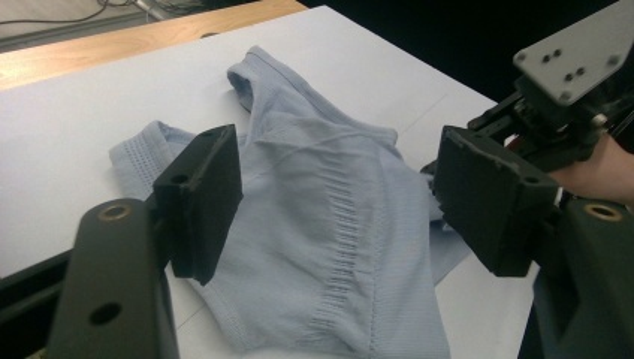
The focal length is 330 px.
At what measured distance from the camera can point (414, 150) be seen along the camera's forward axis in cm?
40.1

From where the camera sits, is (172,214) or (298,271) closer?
(172,214)

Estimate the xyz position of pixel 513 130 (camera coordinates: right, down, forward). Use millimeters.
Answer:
(166, -41, 272)

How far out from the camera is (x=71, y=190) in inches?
10.29

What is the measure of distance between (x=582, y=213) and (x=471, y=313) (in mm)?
244

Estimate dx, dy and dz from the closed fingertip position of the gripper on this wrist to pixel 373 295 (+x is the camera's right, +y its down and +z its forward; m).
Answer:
(0.035, 0.086, 0.120)

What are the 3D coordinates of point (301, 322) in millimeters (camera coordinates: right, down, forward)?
(-11, 103, 234)

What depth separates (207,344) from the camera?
213mm

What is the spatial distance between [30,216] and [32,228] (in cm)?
1.2

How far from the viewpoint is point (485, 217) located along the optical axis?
86mm

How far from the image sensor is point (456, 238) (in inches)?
12.31

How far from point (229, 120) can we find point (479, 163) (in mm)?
312

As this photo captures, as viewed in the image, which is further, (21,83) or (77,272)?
(21,83)

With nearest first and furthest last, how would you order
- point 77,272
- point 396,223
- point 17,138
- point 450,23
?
point 77,272 < point 396,223 < point 17,138 < point 450,23

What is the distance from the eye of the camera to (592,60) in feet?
0.682

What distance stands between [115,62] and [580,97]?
1.491 ft

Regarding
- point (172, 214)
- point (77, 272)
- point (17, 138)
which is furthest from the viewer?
point (17, 138)

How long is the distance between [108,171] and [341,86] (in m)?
0.306

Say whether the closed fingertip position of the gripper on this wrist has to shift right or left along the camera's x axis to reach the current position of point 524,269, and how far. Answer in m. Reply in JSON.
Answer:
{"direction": "right", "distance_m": 0.049}

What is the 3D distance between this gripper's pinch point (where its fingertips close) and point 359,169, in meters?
0.129

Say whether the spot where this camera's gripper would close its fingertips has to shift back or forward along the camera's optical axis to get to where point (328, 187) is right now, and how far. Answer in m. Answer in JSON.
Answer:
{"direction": "forward", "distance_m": 0.128}

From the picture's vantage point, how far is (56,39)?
1.418 metres

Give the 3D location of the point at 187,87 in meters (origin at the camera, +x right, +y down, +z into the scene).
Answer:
(-0.152, -0.108, 0.380)

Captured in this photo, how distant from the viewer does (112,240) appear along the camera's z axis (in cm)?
6.2

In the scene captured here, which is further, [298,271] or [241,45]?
[241,45]

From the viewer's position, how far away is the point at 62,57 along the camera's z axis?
396mm

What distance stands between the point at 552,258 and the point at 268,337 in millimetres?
199
